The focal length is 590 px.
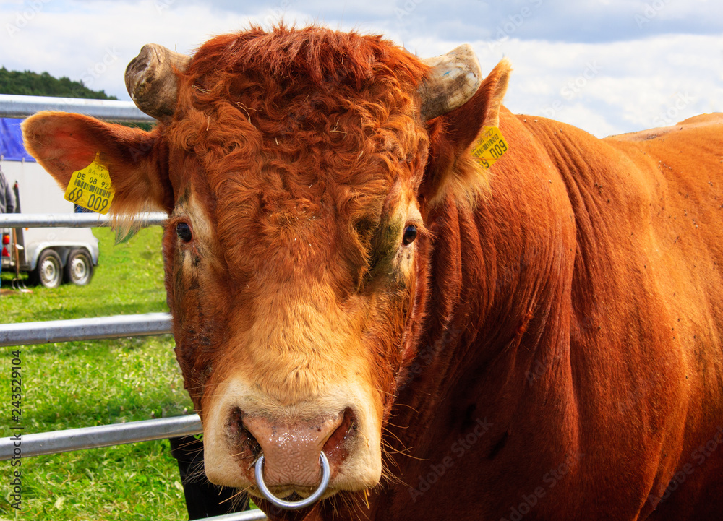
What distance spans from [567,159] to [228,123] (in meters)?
1.83

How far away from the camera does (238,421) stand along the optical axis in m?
1.67

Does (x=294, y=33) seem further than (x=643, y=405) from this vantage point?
No

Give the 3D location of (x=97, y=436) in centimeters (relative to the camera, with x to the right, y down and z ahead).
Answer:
(-147, 98, 331)

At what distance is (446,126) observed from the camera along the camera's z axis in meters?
2.34

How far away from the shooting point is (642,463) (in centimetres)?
267

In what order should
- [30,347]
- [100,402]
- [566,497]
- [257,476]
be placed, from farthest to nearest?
[30,347]
[100,402]
[566,497]
[257,476]

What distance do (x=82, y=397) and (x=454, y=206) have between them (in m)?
5.07

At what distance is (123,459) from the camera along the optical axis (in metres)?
4.74

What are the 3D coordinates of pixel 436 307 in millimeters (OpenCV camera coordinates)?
(311, 195, 2467)

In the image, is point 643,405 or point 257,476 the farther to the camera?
point 643,405

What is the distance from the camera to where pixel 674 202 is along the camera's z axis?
322cm

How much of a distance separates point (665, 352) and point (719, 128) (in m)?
2.07

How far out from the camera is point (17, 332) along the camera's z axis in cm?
315

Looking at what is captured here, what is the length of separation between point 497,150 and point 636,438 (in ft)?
4.70

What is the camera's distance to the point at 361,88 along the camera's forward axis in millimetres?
2057

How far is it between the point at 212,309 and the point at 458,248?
104cm

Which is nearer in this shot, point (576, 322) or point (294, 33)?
point (294, 33)

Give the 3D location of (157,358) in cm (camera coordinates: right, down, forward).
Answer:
(-279, 134, 814)

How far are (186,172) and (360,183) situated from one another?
2.09ft

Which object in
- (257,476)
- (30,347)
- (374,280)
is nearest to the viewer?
(257,476)

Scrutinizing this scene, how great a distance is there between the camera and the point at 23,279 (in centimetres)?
1681

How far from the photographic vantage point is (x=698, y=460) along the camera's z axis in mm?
3045
